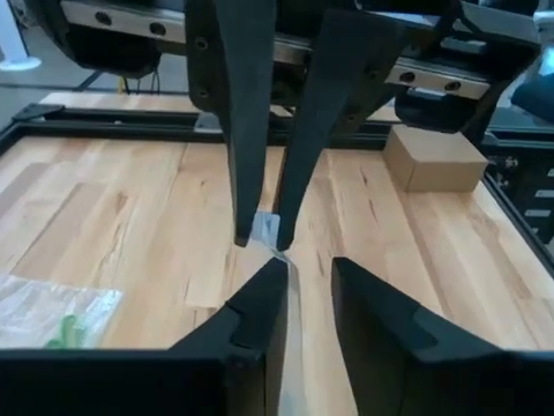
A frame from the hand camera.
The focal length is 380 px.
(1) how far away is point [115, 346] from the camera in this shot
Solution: 32.5 centimetres
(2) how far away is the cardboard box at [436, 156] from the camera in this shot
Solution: 51.2 centimetres
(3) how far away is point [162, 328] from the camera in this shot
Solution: 34.0 centimetres
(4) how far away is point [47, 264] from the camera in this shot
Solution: 39.5 centimetres
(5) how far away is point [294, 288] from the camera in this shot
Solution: 38.5 centimetres
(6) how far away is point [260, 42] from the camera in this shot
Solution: 12.2 centimetres
